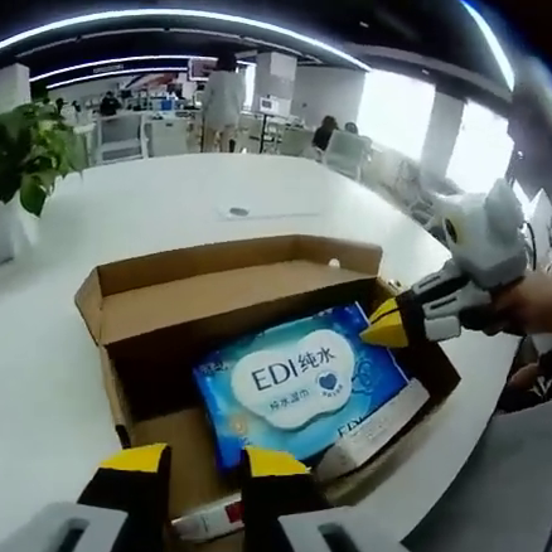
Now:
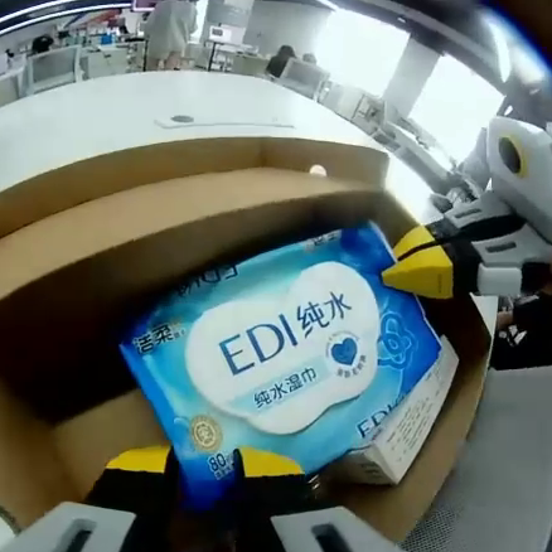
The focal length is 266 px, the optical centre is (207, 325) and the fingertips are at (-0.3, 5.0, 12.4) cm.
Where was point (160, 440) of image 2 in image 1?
[208, 426]
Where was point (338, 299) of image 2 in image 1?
[326, 351]
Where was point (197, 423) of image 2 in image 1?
[233, 418]
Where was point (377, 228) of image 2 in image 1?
[358, 305]
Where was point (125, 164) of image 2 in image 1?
[197, 257]
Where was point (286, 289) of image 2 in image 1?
[295, 344]
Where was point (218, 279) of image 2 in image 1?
[253, 338]
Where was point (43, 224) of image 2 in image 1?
[141, 293]
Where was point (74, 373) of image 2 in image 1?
[161, 387]
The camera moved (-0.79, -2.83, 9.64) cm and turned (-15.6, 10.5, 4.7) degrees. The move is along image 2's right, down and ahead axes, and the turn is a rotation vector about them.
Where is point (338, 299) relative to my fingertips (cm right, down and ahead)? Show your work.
Match in image 1: (326, 351)
Lens distortion: large, but it mostly cancels out here
Corrected for the turn = (326, 351) rotated by (15.6, -10.5, -4.7) degrees = (271, 271)
Parallax in x = 271 - 338 = -67 px
Pixels from centre = 271 - 207 = 64 px
Depth = (focal length * move right - pixels from centre * move ahead) / parallax = (266 * (-0.79) - 64 * 9.64) / (-67) = (-210.14 - 616.96) / (-67) = -827.1 / (-67) = 12.3 cm
Right of the camera: about 6.7 cm
Down from the camera: about -1.3 cm
From the fingertips = (right, down, depth) - fingertips = (6.7, -1.3, 12.3) - (-0.3, 5.0, 12.4) = (7.0, -6.3, -0.1) cm
Is that point where the fingertips would close? no
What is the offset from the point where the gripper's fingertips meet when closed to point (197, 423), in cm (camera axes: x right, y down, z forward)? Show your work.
Match in image 1: (233, 418)
Lens distortion: small
Corrected for the turn = (233, 418) rotated by (15.6, -10.5, -4.7) degrees = (188, 341)
Parallax in y = 341 - 423 = -82 px
Pixels from centre = 341 - 325 = 16 px
Depth = (focal length * move down - pixels from centre * move ahead) / parallax = (266 * (-2.83) - 16 * 9.64) / (-82) = (-752.78 - 154.24) / (-82) = -907.02 / (-82) = 11.1 cm
Right of the camera: about -0.4 cm
Down from the camera: about 4.3 cm
From the fingertips = (right, down, depth) - fingertips = (-0.4, 4.3, 11.1) - (-0.3, 5.0, 12.4) = (-0.1, -0.7, -1.3) cm
Is that point where the fingertips would close? yes
